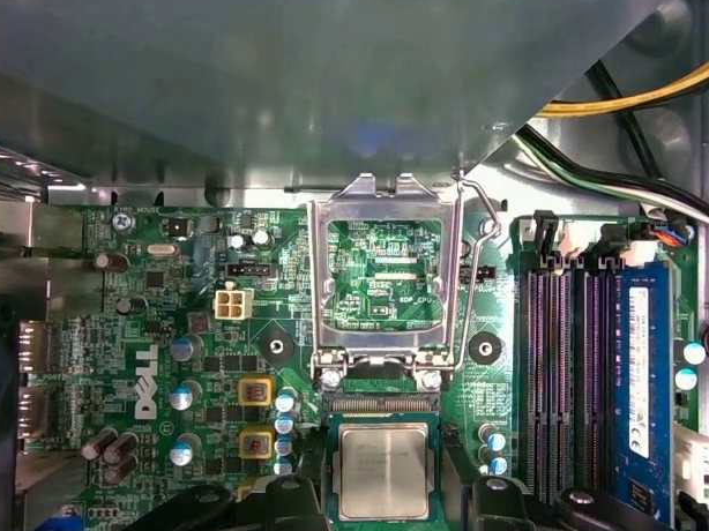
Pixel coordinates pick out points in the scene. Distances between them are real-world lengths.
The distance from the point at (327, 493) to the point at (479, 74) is 12.0 centimetres.
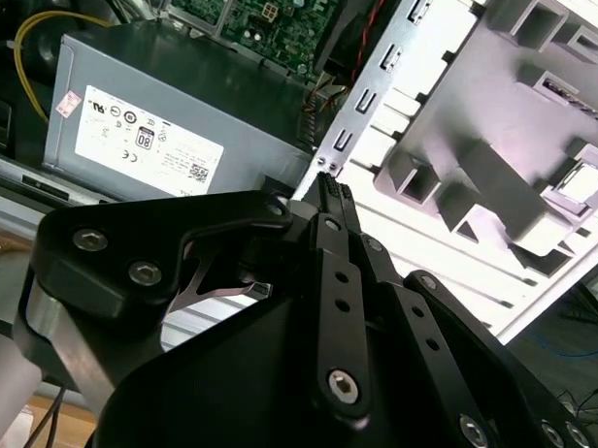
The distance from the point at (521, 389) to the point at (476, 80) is 31.3 centimetres.
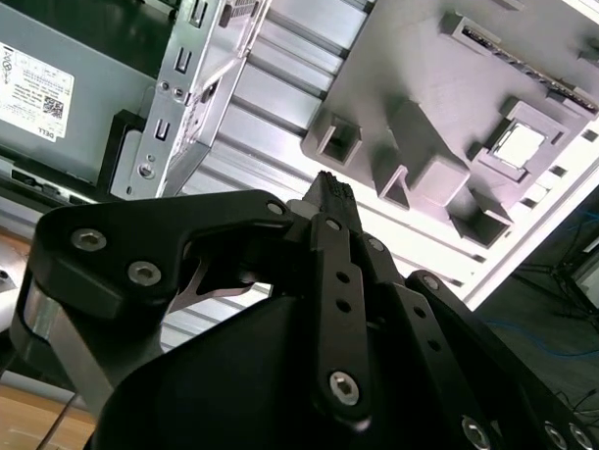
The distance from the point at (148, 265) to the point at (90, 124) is 17.3 centimetres.
